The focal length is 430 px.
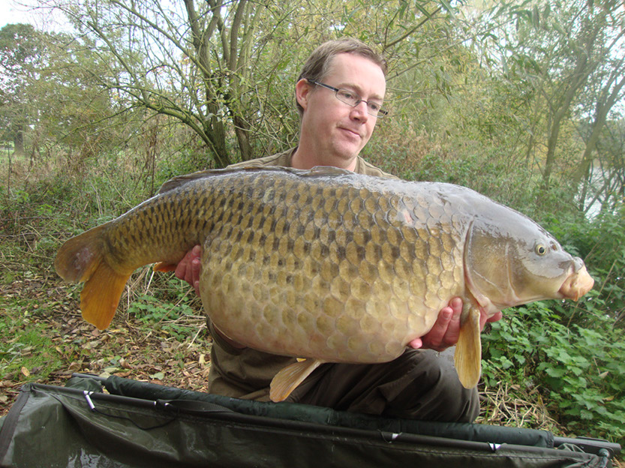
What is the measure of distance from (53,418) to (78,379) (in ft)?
0.50

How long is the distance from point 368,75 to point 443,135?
3.82 m

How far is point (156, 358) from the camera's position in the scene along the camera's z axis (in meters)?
2.23

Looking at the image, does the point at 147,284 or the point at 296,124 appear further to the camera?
the point at 296,124

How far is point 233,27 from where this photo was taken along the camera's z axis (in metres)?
3.21

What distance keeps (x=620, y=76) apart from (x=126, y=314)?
475 cm

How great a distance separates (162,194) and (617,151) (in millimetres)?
4536

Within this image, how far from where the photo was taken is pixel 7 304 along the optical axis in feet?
8.23

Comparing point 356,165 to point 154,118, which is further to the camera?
point 154,118

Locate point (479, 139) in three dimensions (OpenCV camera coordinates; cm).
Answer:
(191, -107, 488)

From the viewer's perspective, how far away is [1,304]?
2490mm

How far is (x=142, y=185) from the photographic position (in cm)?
334

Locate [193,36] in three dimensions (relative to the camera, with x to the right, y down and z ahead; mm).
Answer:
(-879, -1466, 3172)

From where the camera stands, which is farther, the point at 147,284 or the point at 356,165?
the point at 147,284

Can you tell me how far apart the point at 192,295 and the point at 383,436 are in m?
2.00

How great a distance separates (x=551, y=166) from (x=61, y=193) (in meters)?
4.67

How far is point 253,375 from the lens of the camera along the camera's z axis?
4.42 ft

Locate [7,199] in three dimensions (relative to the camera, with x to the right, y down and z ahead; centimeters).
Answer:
(-242, -27, 340)

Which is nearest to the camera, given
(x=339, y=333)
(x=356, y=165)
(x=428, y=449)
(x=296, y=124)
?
(x=339, y=333)

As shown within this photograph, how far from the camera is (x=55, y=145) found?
3.67 metres

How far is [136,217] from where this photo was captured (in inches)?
44.4

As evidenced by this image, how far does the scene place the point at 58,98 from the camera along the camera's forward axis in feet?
12.0

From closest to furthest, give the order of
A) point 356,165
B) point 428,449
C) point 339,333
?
1. point 339,333
2. point 428,449
3. point 356,165
